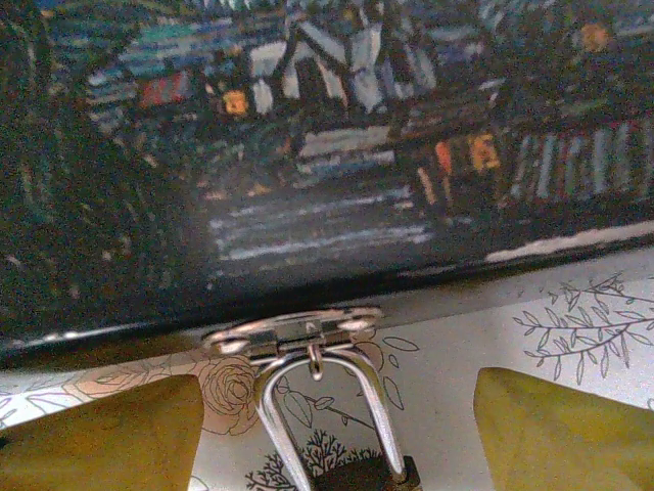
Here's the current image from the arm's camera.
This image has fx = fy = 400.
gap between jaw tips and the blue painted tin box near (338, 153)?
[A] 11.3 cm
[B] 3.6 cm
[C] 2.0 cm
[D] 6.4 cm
D
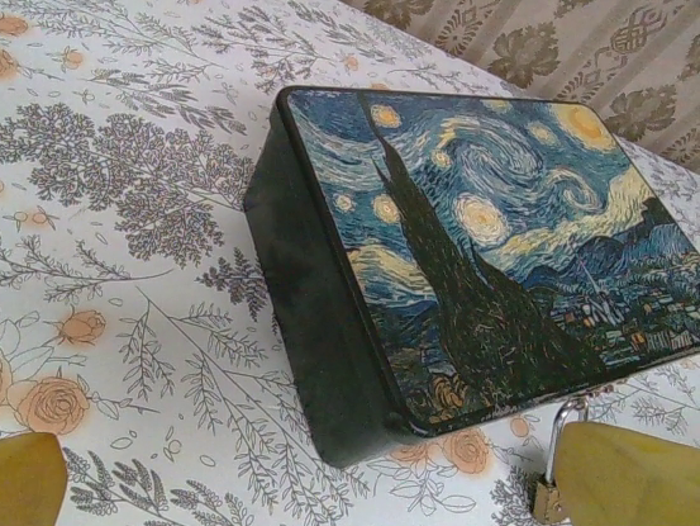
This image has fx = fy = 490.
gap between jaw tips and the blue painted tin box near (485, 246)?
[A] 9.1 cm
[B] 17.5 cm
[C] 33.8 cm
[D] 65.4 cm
B
